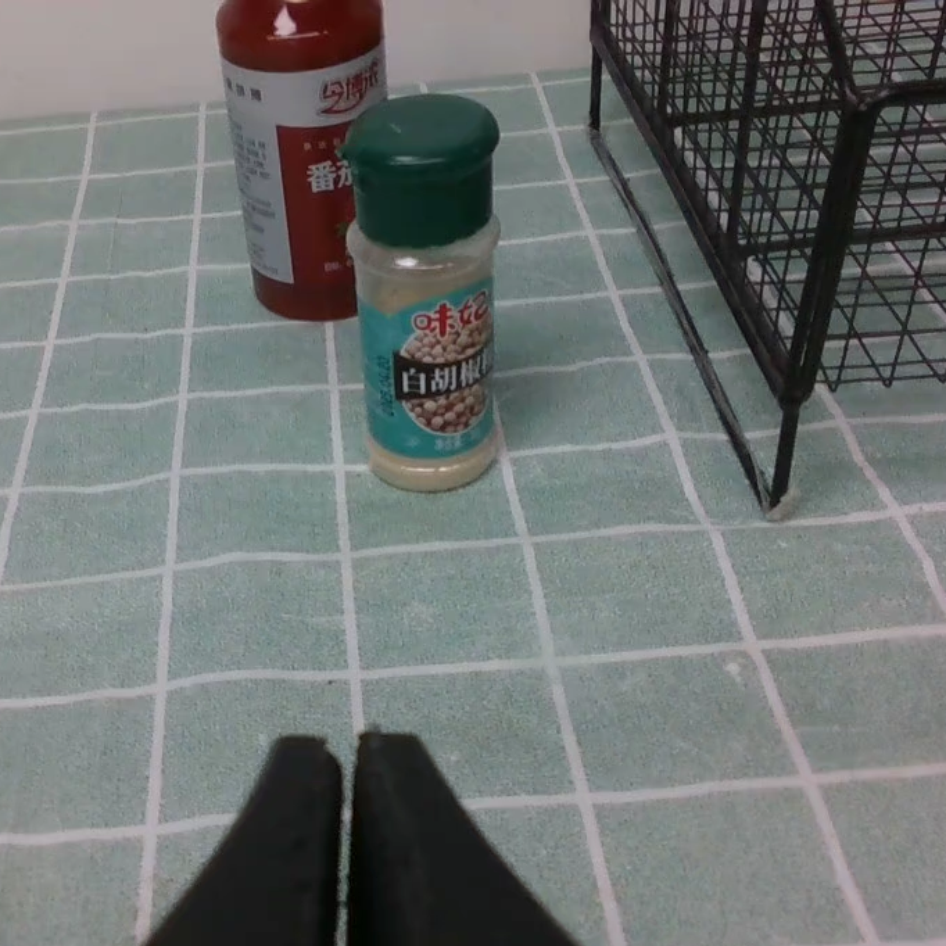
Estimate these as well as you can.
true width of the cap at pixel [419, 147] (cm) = 3.3
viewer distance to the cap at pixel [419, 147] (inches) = 11.5
